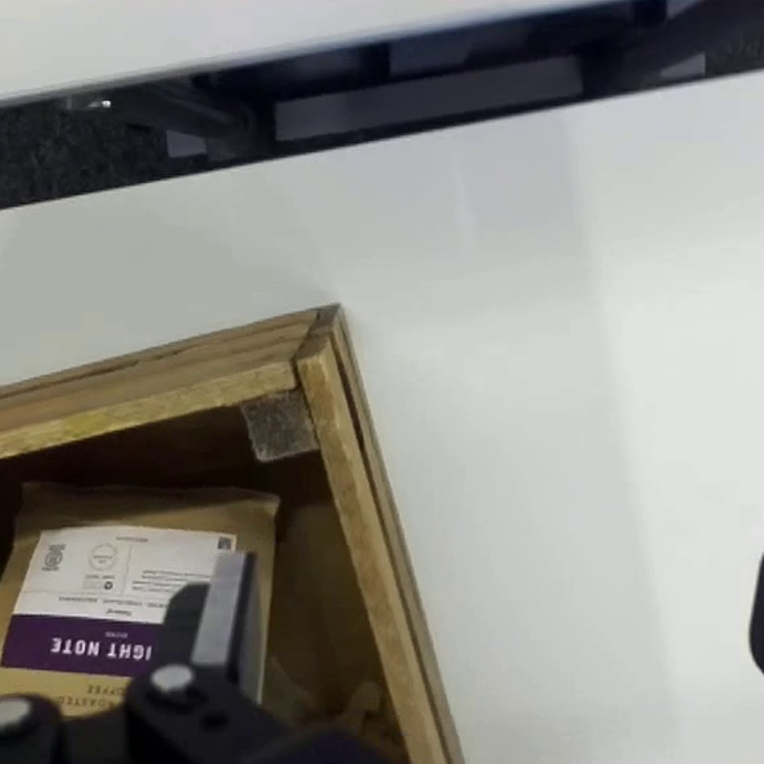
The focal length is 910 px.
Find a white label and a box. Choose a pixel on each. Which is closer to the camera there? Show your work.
White label: pixel (109, 572), depth ≈ 41.0 cm
Box: pixel (192, 439), depth ≈ 45.8 cm
Depths: 41.0 < 45.8
Closer: white label
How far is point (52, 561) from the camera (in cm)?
41.7
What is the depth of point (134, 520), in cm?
42.6
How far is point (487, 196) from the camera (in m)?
0.419
